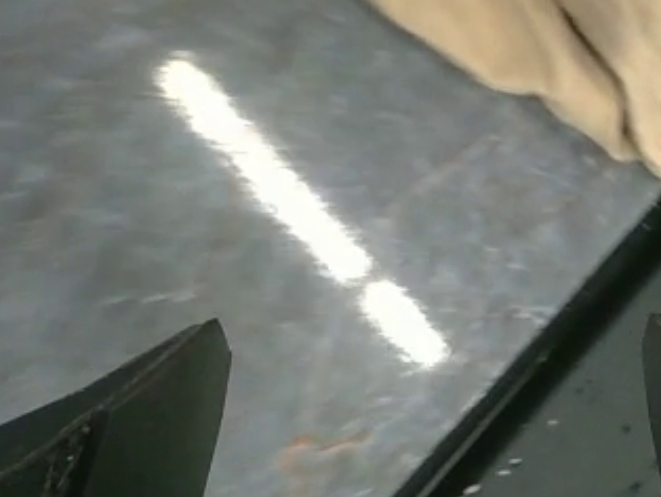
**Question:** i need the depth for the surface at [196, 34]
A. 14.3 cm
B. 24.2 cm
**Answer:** B

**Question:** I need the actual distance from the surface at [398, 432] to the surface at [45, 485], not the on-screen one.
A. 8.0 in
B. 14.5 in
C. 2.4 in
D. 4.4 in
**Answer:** A

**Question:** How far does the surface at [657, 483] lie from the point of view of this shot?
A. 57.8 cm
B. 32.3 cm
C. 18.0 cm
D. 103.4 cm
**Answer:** B

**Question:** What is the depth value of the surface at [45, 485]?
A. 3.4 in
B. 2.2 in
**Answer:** A

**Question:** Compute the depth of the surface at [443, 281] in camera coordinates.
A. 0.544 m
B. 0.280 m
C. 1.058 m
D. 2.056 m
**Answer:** B

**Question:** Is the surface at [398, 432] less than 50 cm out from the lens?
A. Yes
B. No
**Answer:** A

